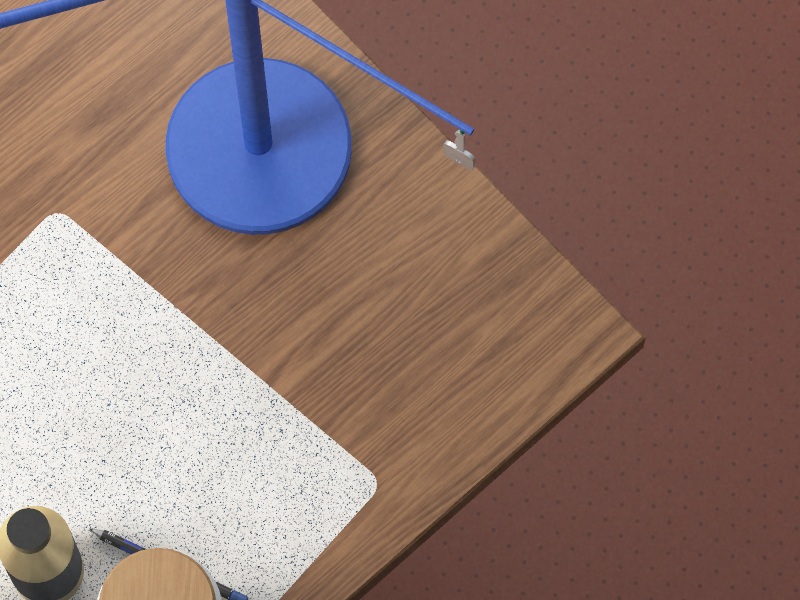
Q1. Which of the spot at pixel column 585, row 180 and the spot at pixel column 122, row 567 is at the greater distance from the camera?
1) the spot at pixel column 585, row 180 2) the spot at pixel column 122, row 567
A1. 1)

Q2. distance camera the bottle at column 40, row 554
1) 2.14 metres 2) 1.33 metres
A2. 1)

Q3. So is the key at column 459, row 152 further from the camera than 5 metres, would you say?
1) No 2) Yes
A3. 1)

